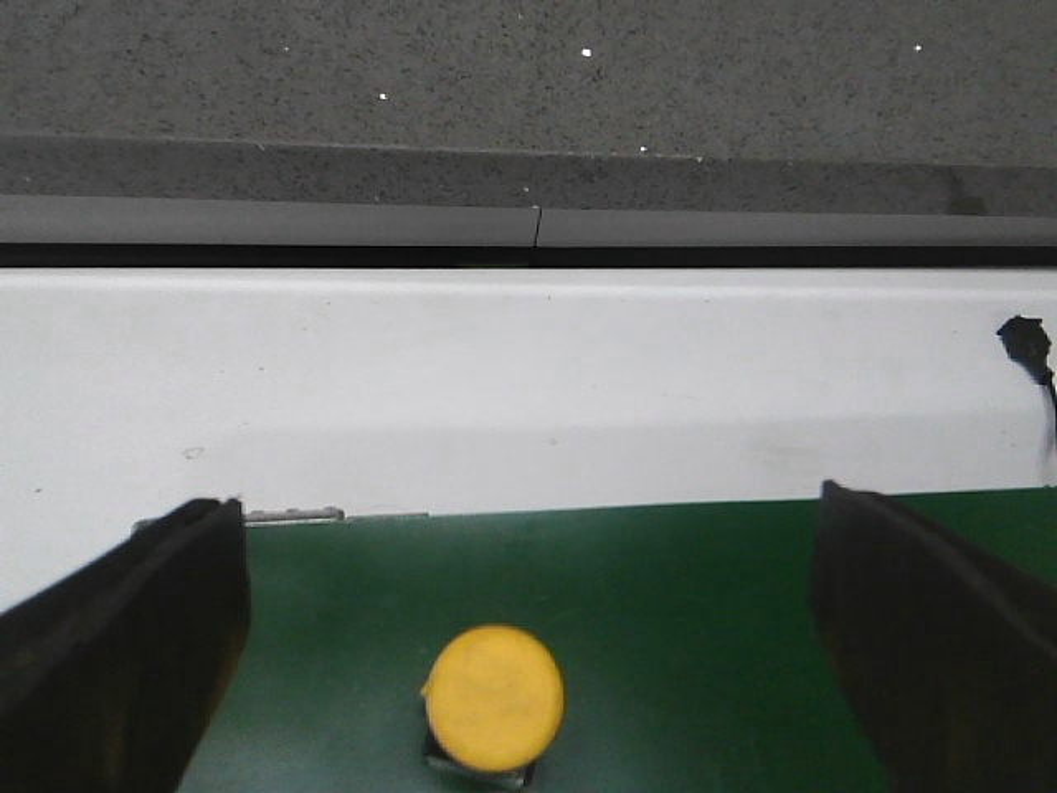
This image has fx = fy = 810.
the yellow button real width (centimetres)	4
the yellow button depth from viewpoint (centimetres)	22
